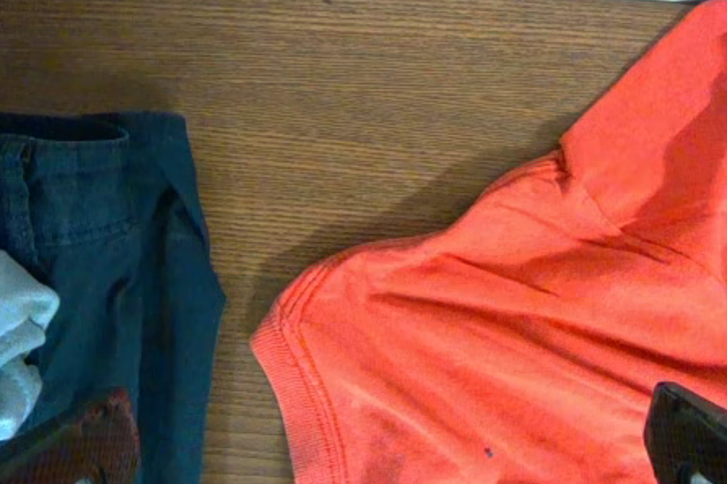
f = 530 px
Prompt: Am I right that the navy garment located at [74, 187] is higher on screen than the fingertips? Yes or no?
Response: Yes.

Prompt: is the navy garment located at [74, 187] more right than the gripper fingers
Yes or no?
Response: no

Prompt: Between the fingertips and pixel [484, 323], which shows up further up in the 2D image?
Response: Pixel [484, 323] is further up in the 2D image.

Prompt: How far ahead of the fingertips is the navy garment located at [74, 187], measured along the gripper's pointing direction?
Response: The navy garment located at [74, 187] is 10.4 centimeters ahead.

